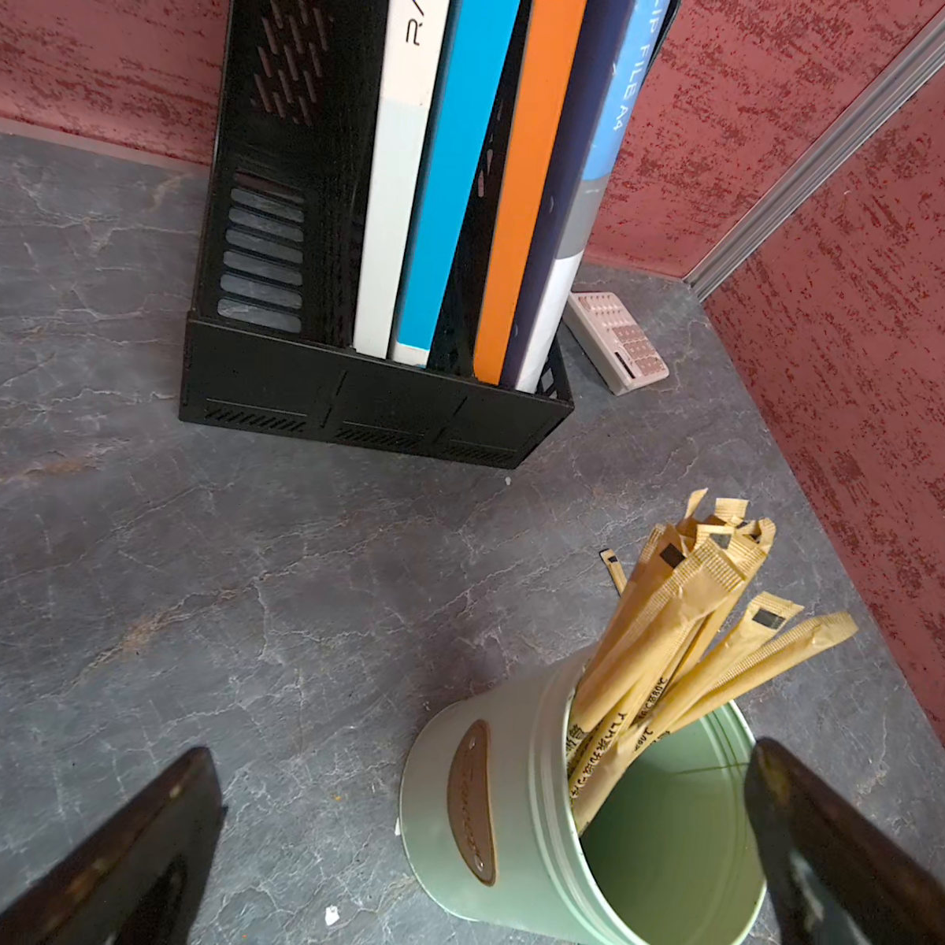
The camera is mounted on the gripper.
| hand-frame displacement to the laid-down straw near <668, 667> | 64 mm to the right / 52 mm down / 72 mm forward |
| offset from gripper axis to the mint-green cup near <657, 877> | 76 mm to the right / 164 mm down |
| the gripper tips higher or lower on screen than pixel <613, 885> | higher |
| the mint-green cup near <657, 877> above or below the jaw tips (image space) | below |
